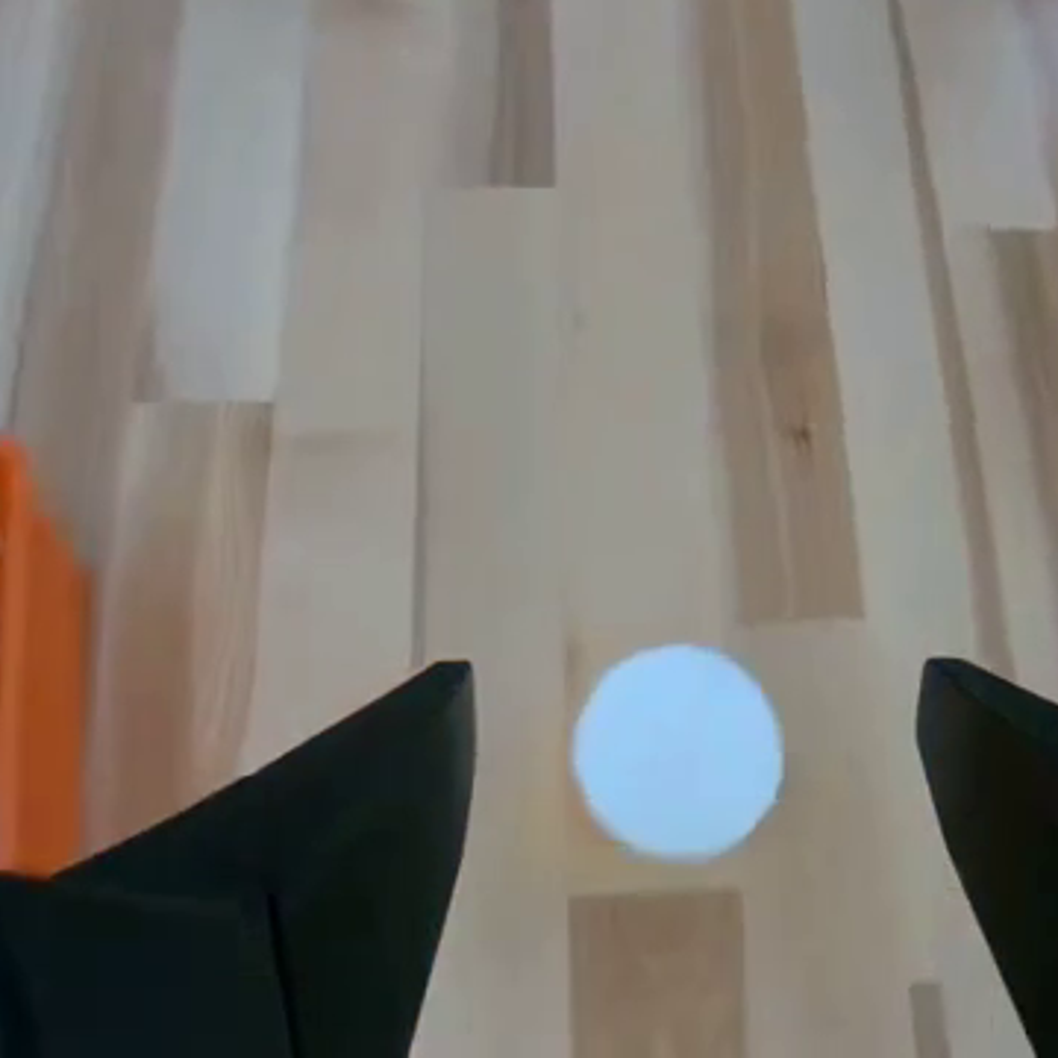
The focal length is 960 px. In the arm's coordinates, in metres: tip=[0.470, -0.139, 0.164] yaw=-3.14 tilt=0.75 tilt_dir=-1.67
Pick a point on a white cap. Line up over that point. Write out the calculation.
White cap: pixel (677, 753)
Where the gripper would land: (628, 809)
Gap right in the picture ≈ 0.011 m
Gap up in the picture ≈ 0.011 m
Picture right, in the arm's axes = (cos(yaw), sin(yaw)) = (cos(-3.14), sin(-3.14)) = (-1.000, -0.002)
Picture up, in the arm's axes = (-sin(yaw), cos(yaw)) = (0.002, -1.000)
Move = gap right · picture right + gap up · picture up = 0.011 · (-1.000, -0.002) + 0.011 · (0.002, -1.000) = (-0.011, -0.011) m
Target = tip + move = (0.470, -0.139) + (-0.011, -0.011) = (0.459, -0.150) m
Length of the move = √((-0.011)² + (-0.011)²) = 0.016 m
Already lined up (within 0.02 m)? 0.016 < 0.02, so yes
